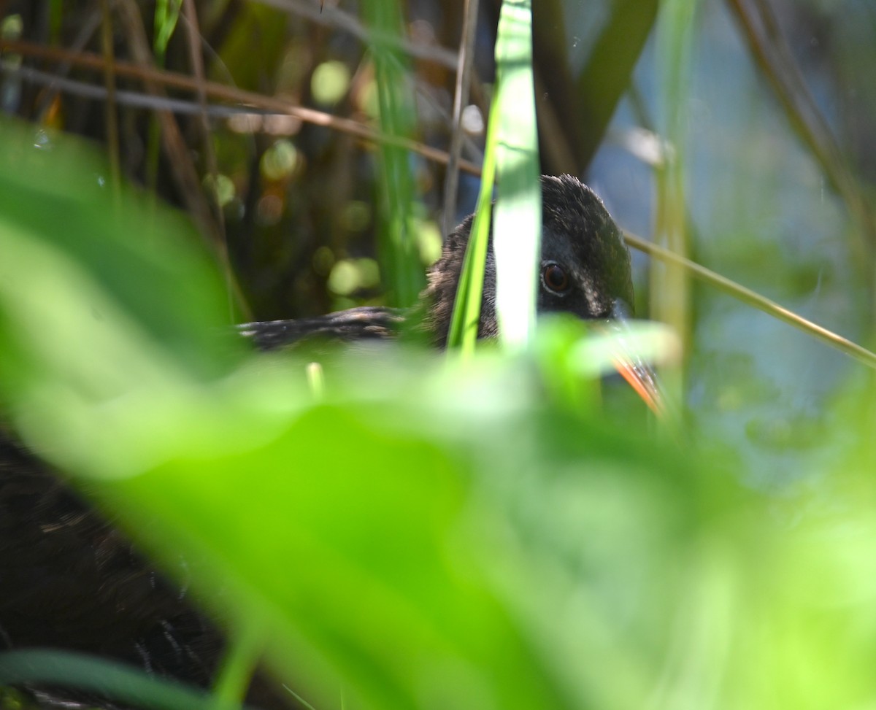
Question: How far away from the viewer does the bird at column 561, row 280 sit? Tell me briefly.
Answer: That's 0.397 m.

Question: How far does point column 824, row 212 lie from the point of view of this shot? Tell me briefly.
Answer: It's roughly 0.508 m from the lens.

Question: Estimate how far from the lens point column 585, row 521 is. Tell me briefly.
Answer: Somewhere near 0.164 m.

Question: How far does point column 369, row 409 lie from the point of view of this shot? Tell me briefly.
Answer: It's 0.160 m away.

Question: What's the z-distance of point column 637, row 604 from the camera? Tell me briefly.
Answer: It's roughly 0.166 m from the lens.

